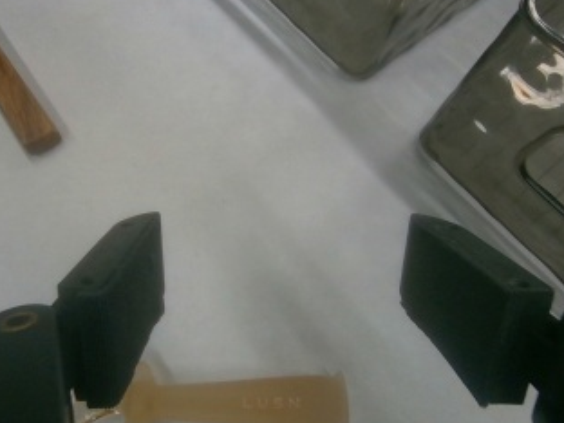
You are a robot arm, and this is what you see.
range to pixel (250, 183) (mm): 175
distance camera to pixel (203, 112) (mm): 185
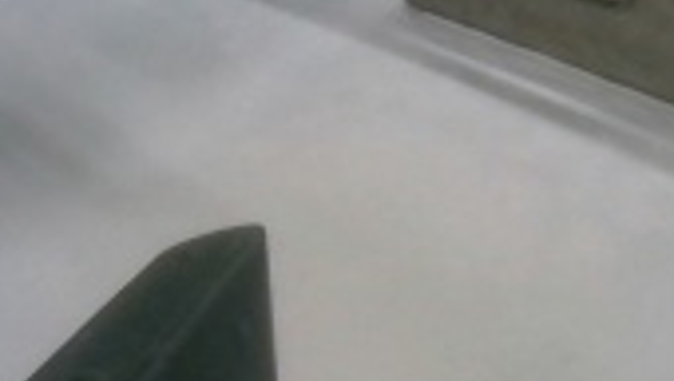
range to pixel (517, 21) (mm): 280
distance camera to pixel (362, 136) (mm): 283
